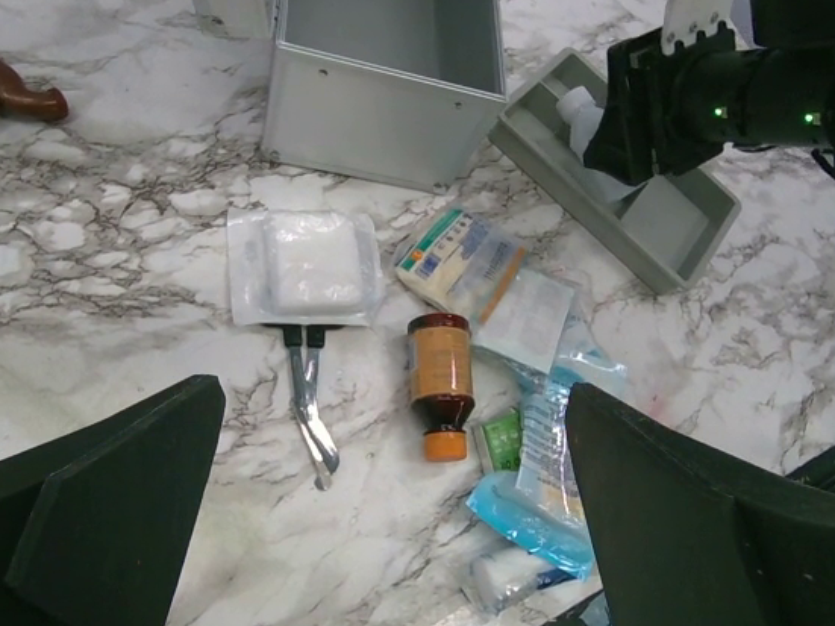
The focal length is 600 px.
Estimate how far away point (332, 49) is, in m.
0.53
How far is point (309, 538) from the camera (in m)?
0.38
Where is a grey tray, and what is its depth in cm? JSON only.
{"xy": [667, 231], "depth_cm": 58.1}
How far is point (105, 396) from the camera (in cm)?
36.8
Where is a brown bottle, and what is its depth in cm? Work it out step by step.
Location: (441, 375)
Endpoints: (438, 314), (445, 461)
Span in the image = sqrt((445 - 438)**2 + (461 - 314)**2) = 147 px
Physical span ~ 10.0 cm
Depth = focal length * physical span / span in the image = 600 * 10.0 / 147 = 40.8 cm
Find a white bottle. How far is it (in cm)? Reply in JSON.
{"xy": [582, 114], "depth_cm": 52.0}
